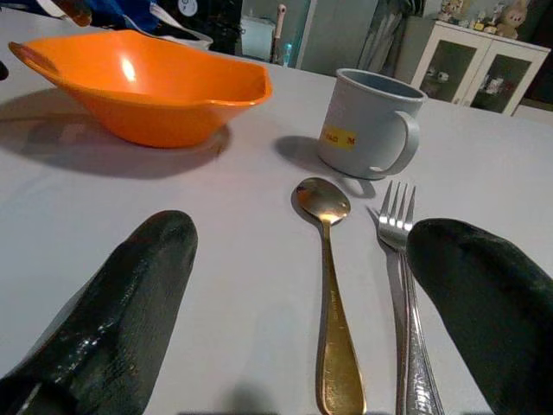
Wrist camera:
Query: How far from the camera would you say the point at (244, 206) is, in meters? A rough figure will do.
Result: About 0.24 meters
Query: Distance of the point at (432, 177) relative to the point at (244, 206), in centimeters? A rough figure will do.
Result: About 21 centimeters
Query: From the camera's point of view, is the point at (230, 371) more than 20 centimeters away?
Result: No
